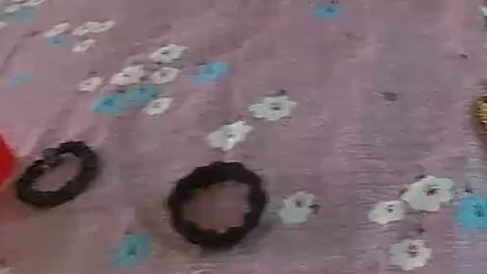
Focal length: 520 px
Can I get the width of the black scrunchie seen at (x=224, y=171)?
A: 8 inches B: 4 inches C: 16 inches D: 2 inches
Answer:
D
